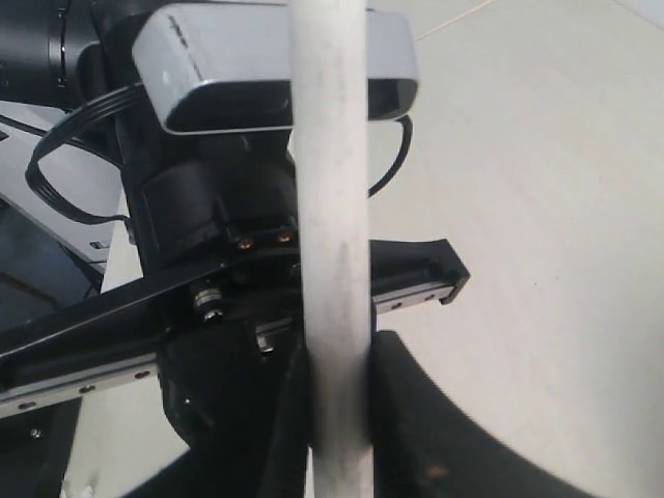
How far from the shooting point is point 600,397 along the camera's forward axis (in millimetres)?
341

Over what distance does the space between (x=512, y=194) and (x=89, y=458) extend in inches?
18.14

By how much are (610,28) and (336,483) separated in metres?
0.62

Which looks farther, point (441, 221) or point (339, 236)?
point (441, 221)

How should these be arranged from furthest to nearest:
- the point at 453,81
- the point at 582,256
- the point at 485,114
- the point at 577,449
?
the point at 453,81 > the point at 485,114 > the point at 582,256 > the point at 577,449

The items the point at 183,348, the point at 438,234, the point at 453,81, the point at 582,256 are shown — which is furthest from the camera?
the point at 453,81

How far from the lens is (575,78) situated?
54.2cm

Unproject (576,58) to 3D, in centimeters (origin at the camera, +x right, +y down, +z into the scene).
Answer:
(26.8, -18.5, 56.1)

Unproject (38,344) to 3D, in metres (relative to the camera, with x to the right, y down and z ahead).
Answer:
(-0.079, 0.032, 0.141)

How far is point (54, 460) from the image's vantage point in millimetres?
461

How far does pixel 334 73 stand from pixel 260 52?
0.194 ft

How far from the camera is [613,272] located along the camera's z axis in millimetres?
393

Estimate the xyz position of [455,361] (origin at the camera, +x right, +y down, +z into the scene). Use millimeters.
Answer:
(97, 102, 396)

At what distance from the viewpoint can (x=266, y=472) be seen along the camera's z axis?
0.216ft

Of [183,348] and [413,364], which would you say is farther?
[183,348]

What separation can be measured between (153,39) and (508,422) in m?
0.33

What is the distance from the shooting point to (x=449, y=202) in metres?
0.50

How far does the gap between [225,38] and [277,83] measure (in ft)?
0.06

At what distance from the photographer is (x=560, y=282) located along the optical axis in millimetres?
403

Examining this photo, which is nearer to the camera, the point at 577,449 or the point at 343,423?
the point at 343,423

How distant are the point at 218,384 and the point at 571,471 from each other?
27.6cm

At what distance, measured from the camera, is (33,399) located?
5.62 inches

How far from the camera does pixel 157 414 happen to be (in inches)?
18.82
